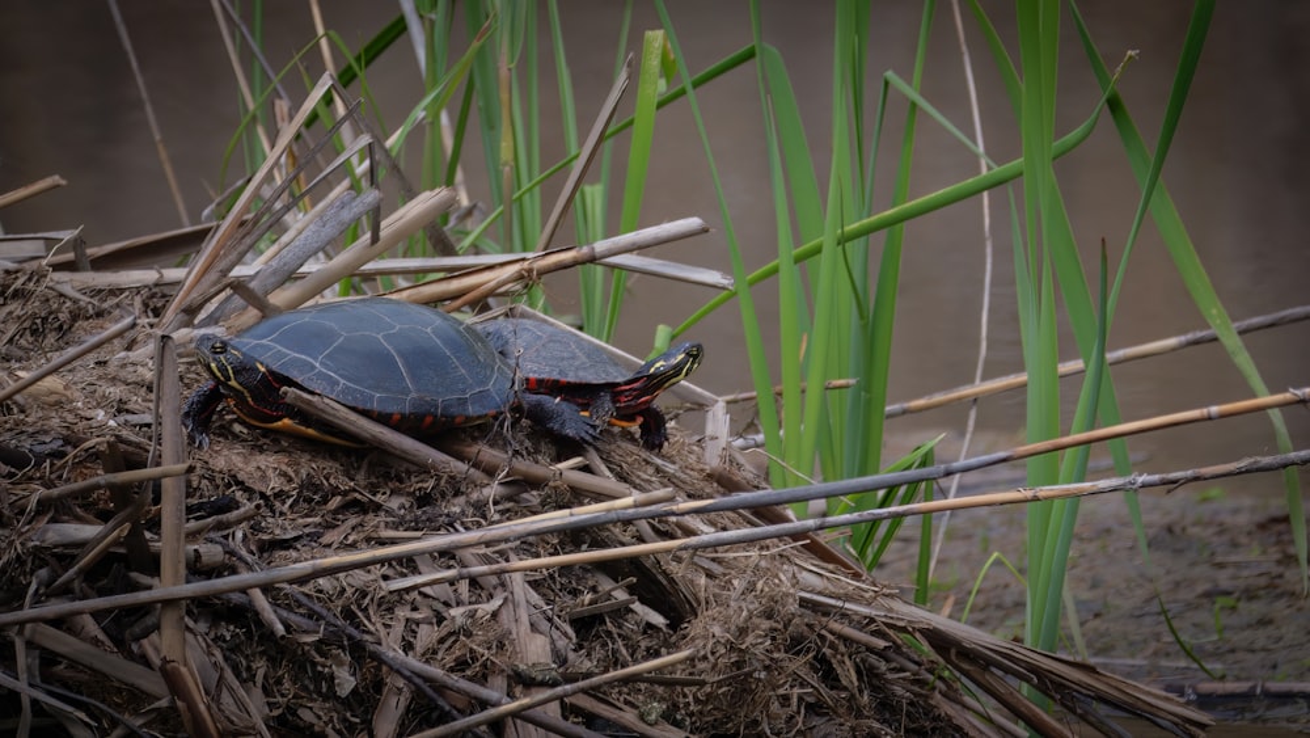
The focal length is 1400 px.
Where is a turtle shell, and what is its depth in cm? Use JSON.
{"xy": [387, 361], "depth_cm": 68.0}
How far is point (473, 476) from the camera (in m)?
0.67
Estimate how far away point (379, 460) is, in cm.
66.8
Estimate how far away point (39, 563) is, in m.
0.55
